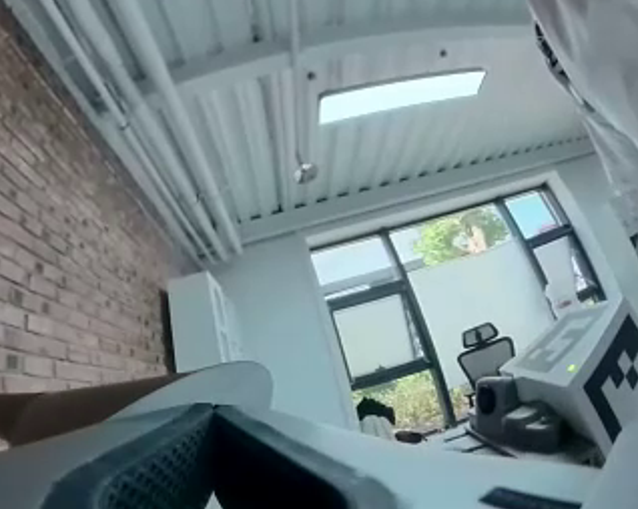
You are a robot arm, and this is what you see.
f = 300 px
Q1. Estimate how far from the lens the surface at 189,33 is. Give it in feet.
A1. approximately 4.4ft

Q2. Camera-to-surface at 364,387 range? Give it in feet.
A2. approximately 9.7ft

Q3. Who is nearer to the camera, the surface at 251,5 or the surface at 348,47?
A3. the surface at 251,5

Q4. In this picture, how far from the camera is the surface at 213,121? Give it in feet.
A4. approximately 6.4ft

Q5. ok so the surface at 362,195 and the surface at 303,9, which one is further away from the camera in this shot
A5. the surface at 362,195

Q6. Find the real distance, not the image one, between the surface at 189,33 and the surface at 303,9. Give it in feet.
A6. approximately 2.2ft

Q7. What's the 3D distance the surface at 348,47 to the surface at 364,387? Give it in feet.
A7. approximately 9.2ft

